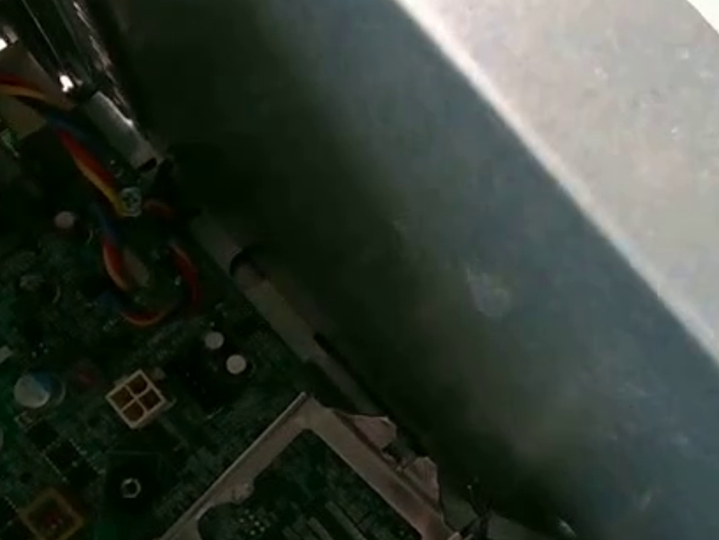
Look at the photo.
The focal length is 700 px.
By my estimate, the surface at (231,80) is 95 mm from the camera.
The grey power supply at (616,203) has a depth from the camera of 46 mm.
The camera sees the surface at (166,152) at a depth of 189 mm.
The surface at (183,162) is at a depth of 178 mm.
Checking the surface at (122,364) against the surface at (582,445), the one with less depth is the surface at (582,445).
The surface at (326,486) lies at roughly 176 mm from the camera.
